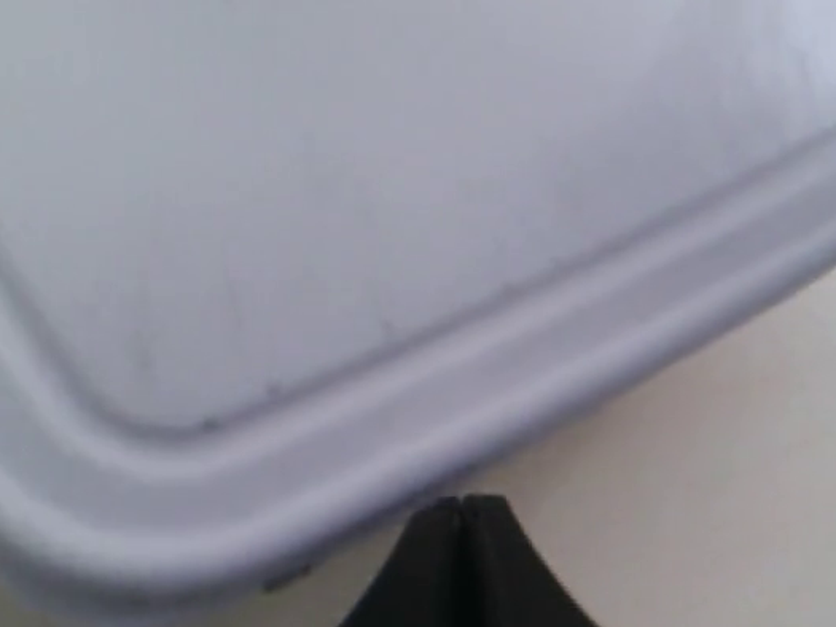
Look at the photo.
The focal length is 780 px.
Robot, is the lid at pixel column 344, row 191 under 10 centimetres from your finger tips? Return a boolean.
true
